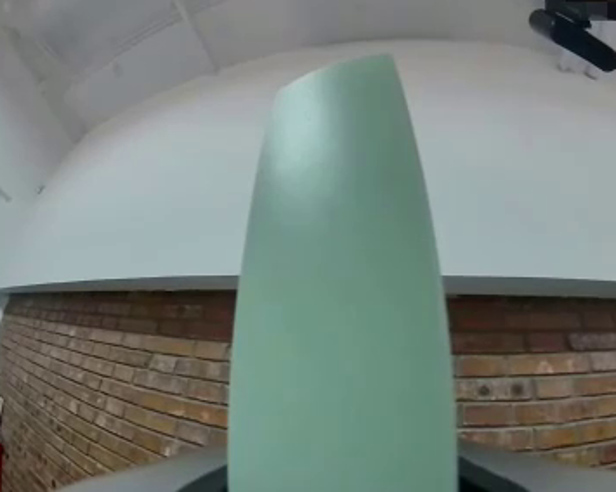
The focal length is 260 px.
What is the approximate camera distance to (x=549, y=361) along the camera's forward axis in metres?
0.42

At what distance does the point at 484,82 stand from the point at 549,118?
331 millimetres

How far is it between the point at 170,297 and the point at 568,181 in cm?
129.7

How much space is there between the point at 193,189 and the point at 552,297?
115.7 centimetres

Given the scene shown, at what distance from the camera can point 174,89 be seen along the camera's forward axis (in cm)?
186.4

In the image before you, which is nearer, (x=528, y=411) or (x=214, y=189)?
(x=528, y=411)

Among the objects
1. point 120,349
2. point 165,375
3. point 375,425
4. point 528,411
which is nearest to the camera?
point 375,425

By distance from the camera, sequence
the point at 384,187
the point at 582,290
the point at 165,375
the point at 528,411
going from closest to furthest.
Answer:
the point at 384,187 → the point at 528,411 → the point at 582,290 → the point at 165,375

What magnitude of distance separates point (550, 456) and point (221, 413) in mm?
812

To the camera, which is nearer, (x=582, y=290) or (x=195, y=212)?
(x=582, y=290)

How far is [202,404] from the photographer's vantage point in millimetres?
601

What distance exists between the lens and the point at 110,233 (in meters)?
0.96

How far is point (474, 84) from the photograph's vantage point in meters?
0.93

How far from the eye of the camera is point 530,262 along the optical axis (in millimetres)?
453

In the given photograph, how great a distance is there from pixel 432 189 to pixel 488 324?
370mm

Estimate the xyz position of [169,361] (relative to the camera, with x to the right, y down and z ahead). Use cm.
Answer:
(-43.2, 33.1, 70.7)

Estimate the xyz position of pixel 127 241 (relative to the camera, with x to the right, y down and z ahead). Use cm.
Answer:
(-64.8, -3.8, 87.6)

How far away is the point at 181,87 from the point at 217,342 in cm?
197.1

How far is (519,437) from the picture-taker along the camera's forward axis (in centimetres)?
35.5

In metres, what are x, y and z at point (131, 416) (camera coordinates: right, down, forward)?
(-0.571, 0.493, 0.631)

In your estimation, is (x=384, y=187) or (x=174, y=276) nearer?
(x=384, y=187)

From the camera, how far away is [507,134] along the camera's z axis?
70.7 cm

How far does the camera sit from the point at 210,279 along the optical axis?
2.248 ft
